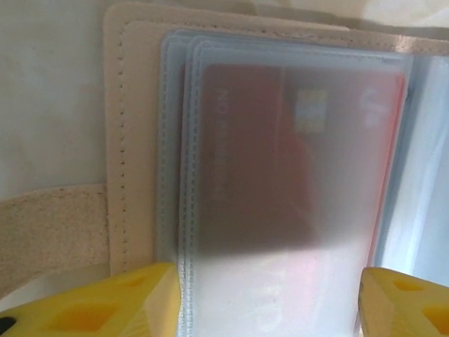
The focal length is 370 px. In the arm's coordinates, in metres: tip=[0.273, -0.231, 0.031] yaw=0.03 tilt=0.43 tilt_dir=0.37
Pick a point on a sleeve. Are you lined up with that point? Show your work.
Sleeve: pixel (192, 230)
Going straight down, the gripper lands at: (255, 260)
Gap right in the picture ≈ -0.017 m
Gap up in the picture ≈ 0.013 m
Picture right, in the arm's axes = (cos(yaw), sin(yaw)) = (cos(0.03), sin(0.03)) = (1.000, 0.030)
Picture up, in the arm's axes = (-sin(yaw), cos(yaw)) = (-0.030, 1.000)
Move = gap right × picture right + gap up × picture up = -0.017 × (1.000, 0.030) + 0.013 × (-0.030, 1.000) = (-0.017, 0.012) m
Goal = tip + move = (0.273, -0.231) + (-0.017, 0.012) = (0.256, -0.219) m
Length of the move = √((-0.017)² + 0.012²) = 0.021 m
Lined up (within 0.02 m)? 0.021 ≥ 0.02, so no
